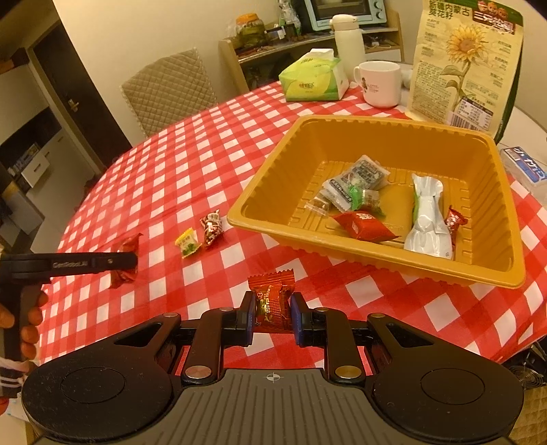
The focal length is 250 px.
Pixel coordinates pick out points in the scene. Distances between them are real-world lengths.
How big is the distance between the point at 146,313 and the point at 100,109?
327.2cm

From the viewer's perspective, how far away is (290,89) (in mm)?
522

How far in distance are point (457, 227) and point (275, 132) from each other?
370mm

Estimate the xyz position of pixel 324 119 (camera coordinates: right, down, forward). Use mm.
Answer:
(73, -166, 332)

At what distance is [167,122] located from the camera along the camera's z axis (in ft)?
3.84

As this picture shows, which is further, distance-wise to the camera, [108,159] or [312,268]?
[108,159]

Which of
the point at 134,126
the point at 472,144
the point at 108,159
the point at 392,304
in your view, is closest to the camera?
the point at 392,304

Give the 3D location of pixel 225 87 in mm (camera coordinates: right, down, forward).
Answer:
(-283, -886, 1315)

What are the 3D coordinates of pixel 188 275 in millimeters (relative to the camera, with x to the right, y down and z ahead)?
(-106, 48, 309)

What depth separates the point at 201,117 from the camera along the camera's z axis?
65.6cm

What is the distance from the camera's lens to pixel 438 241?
8.44 inches

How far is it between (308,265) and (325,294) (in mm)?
40

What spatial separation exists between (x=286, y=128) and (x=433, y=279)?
388 mm

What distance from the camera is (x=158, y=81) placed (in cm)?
102.7

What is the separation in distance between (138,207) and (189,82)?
97.1cm

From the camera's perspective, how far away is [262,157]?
42.4 centimetres

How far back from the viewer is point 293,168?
0.32 meters

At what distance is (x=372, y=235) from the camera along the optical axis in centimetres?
23.8

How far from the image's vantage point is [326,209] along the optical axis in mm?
304

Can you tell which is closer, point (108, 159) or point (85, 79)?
point (85, 79)

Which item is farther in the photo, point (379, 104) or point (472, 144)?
point (379, 104)

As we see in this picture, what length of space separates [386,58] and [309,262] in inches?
54.04

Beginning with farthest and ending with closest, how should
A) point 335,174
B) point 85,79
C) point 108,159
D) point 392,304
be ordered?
1. point 108,159
2. point 85,79
3. point 335,174
4. point 392,304
